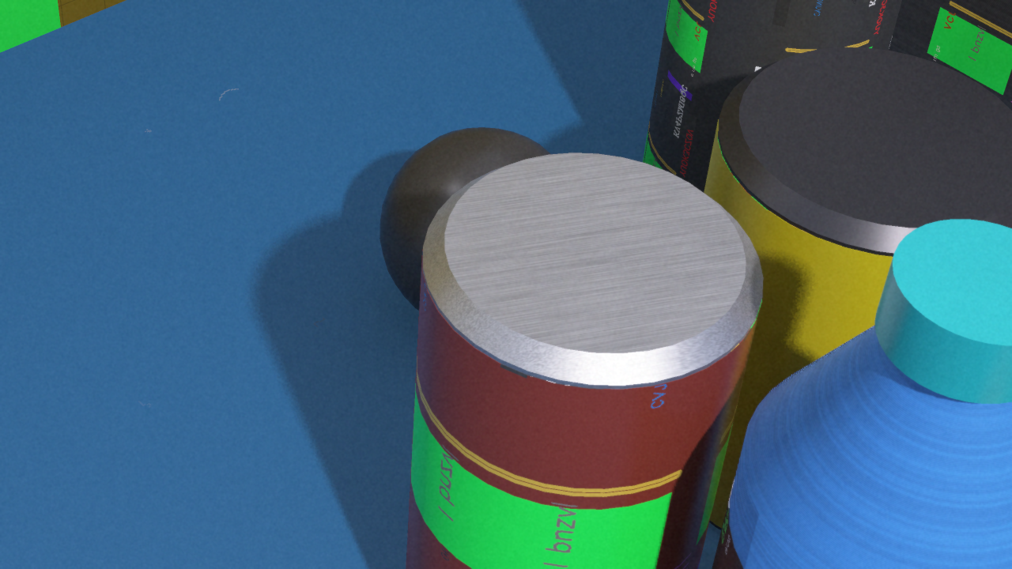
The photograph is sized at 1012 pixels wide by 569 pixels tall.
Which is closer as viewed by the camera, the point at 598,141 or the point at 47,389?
the point at 47,389

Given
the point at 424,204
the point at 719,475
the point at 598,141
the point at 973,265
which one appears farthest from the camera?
the point at 598,141

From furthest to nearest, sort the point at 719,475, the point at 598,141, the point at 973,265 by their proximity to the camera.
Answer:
1. the point at 598,141
2. the point at 719,475
3. the point at 973,265

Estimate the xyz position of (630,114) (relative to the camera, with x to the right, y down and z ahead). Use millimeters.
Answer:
(41, -56, 563)

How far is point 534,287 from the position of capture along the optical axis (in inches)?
12.43

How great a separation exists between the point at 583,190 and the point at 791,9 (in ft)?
0.41

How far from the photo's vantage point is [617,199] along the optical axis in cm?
33.6

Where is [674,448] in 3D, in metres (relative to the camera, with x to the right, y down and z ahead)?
(0.032, 0.031, 0.322)

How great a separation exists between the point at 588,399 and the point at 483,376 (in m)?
0.02

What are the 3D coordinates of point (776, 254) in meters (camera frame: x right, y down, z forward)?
(0.059, -0.007, 0.368)

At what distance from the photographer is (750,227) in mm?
371

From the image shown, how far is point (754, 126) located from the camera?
14.86 inches

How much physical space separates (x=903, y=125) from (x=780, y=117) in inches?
1.10

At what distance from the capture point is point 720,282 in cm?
32.0

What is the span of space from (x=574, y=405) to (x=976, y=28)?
27.5 cm

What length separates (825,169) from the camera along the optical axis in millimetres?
368

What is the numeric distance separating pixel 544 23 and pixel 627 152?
76mm

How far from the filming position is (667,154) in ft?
1.60

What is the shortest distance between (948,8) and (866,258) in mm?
201

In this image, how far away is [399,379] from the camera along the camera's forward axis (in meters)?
0.47

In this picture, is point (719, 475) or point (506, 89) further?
point (506, 89)

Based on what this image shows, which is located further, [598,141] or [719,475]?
[598,141]

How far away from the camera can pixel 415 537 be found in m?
0.37
